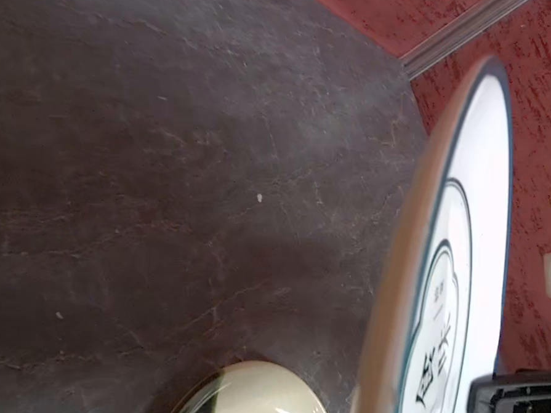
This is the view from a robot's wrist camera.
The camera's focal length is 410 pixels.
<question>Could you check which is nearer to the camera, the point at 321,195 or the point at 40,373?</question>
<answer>The point at 40,373</answer>
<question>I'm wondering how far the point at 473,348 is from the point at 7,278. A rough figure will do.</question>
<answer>9 inches</answer>
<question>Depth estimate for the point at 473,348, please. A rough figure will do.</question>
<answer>7 inches</answer>
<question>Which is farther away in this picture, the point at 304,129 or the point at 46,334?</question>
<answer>The point at 304,129</answer>
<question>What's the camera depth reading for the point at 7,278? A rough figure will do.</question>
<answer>8 inches</answer>
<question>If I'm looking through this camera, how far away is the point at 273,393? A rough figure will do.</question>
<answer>11 inches</answer>
